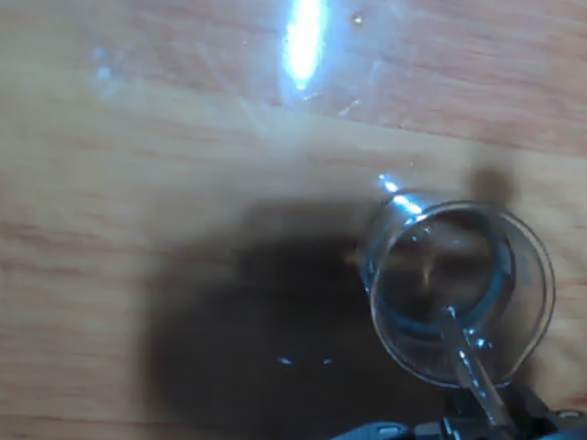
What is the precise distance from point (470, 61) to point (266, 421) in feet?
0.760

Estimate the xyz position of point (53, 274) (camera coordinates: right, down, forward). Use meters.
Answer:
(-0.128, 0.029, 0.402)

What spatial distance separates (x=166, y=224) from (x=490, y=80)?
192 mm

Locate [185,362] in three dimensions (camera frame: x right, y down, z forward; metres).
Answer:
(-0.060, 0.080, 0.409)

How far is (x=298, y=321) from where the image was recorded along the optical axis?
0.405 metres

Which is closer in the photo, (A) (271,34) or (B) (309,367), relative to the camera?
(A) (271,34)

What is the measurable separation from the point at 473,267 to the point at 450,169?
0.056m

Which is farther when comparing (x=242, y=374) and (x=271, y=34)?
(x=242, y=374)

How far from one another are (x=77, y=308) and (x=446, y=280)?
0.202 metres

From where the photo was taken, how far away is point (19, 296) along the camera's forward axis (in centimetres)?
40.4

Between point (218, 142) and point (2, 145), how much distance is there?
0.110m

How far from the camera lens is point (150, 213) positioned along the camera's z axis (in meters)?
0.397

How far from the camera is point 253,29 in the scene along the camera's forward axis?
38.2 cm

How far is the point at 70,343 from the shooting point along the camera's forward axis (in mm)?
408

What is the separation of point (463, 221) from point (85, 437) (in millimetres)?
243

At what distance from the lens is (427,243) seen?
390mm

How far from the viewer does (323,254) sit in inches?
15.71

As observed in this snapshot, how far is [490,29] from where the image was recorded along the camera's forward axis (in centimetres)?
38.1

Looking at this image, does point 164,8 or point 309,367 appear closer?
point 164,8

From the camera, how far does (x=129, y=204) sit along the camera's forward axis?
1.300ft

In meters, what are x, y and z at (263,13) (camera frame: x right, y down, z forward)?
(-0.015, -0.107, 0.381)
